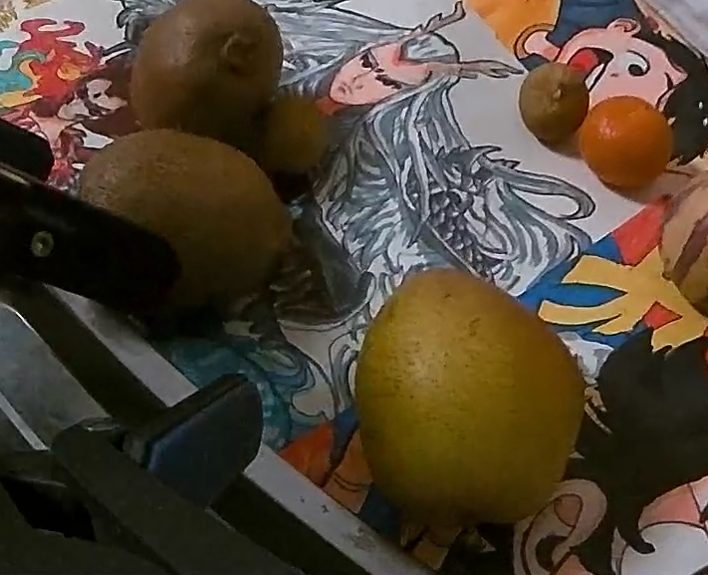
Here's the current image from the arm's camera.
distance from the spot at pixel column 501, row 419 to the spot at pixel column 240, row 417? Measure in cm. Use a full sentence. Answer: The spot at pixel column 240, row 417 lies at a distance from the spot at pixel column 501, row 419 of about 6.7 centimeters.
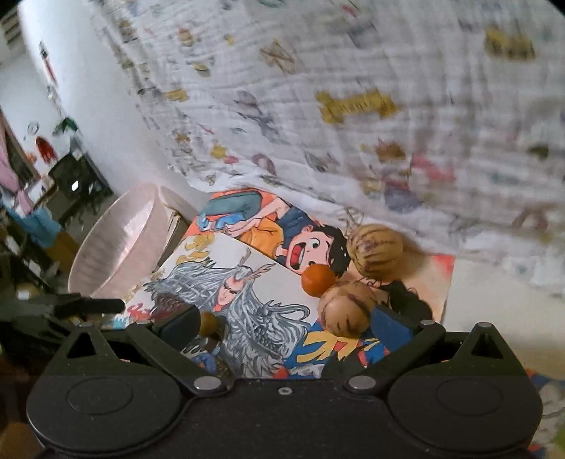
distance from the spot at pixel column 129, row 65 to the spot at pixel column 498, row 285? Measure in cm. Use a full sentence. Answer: The spot at pixel column 498, row 285 lies at a distance from the spot at pixel column 129, row 65 of about 68.5 centimeters.
